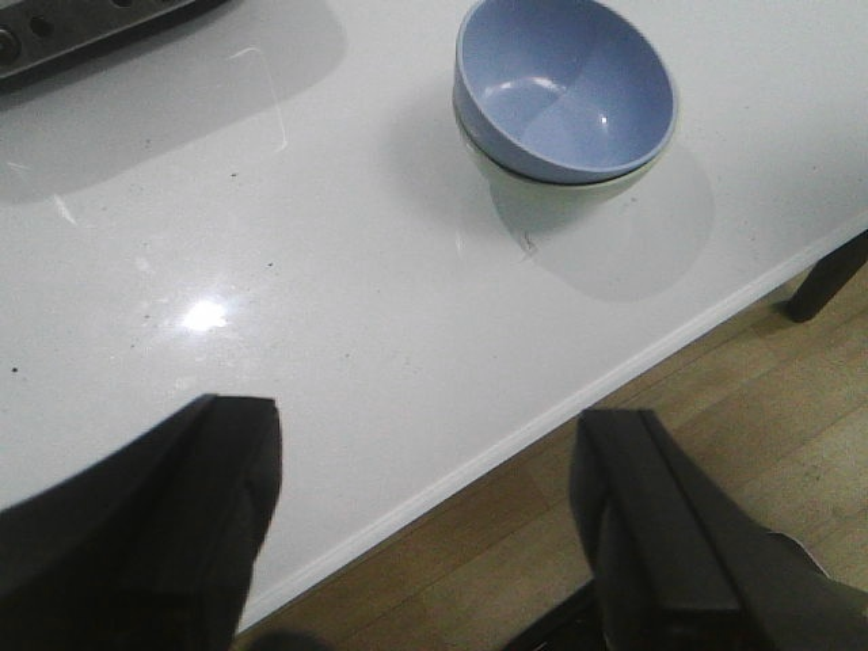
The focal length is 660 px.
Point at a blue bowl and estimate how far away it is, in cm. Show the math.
Location: (564, 95)
Edges: (455, 92), (674, 92)
Span in the image = 674 - 455 = 219 px
Real span ≈ 13.2 cm
Depth = focal length · real span / span in the image = 660 · 13.2 / 219 = 39.8 cm
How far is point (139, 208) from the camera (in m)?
0.437
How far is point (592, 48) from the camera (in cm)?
42.8
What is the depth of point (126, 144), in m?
0.461
